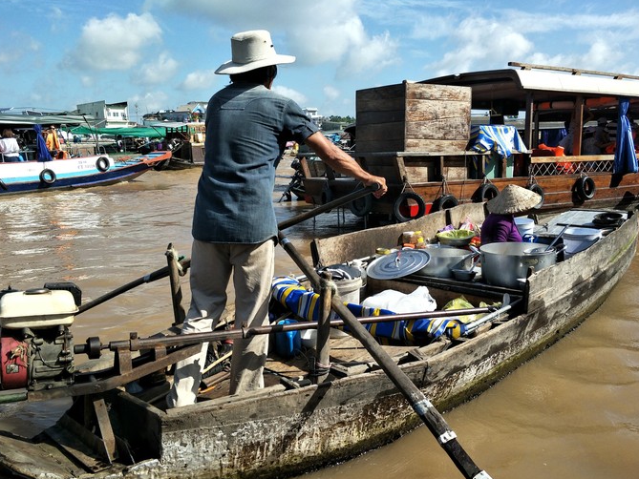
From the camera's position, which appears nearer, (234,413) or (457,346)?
(234,413)

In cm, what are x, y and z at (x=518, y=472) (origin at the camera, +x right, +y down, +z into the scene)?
(113, 133, 318)

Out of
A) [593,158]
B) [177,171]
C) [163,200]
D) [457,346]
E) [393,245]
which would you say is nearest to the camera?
[457,346]

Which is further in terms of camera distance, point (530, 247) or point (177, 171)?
point (177, 171)

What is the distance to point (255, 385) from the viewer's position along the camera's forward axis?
291cm

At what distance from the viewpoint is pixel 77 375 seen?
2597 millimetres

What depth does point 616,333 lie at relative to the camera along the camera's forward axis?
513 centimetres

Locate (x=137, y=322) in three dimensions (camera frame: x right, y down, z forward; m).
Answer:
(-1.78, 0.82, 5.45)

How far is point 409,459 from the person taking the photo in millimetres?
3266

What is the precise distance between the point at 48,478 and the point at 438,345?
2.18m

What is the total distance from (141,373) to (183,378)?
0.27 metres

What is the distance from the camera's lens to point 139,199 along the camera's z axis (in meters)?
16.1

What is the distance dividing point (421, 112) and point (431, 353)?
5427 millimetres

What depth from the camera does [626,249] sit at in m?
6.11

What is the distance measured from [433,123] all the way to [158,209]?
825 cm

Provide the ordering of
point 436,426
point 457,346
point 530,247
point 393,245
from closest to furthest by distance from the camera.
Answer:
point 436,426 → point 457,346 → point 530,247 → point 393,245

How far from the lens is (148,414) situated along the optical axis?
100 inches

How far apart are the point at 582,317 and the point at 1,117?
19037mm

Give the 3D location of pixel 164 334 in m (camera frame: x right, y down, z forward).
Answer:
(-0.89, 0.55, 3.21)

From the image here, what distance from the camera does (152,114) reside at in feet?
195

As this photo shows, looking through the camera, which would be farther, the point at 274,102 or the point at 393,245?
the point at 393,245

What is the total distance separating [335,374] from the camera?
3.01m

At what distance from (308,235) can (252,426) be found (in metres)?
7.75
